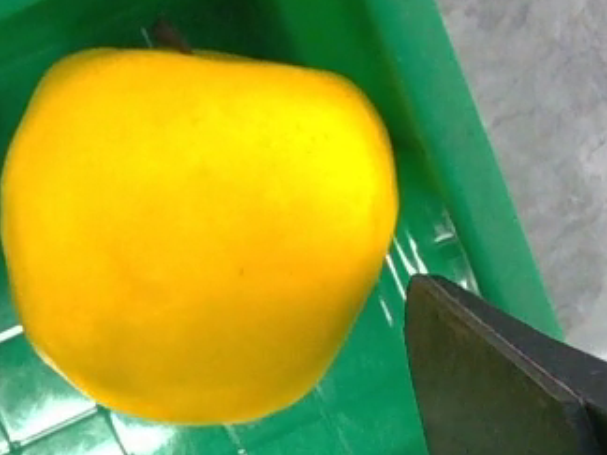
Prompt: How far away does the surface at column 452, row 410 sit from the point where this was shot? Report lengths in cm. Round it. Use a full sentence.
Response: The surface at column 452, row 410 is at a depth of 13 cm.

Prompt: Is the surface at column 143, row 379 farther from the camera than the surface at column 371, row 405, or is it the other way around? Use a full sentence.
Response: Comparing how far the surface at column 143, row 379 and the surface at column 371, row 405 are from the camera, the farther is the surface at column 371, row 405.

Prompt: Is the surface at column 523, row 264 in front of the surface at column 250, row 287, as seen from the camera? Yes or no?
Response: no

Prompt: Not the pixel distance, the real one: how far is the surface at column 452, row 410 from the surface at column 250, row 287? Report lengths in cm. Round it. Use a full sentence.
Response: The segment joining the surface at column 452, row 410 and the surface at column 250, row 287 has a length of 4 cm.

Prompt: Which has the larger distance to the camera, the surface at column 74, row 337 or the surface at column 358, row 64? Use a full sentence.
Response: In terms of distance to the camera, between the surface at column 74, row 337 and the surface at column 358, row 64 the larger belongs to the surface at column 358, row 64.

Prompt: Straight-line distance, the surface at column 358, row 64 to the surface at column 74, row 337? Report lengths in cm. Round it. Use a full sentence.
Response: The Euclidean distance from the surface at column 358, row 64 to the surface at column 74, row 337 measures 8 cm.

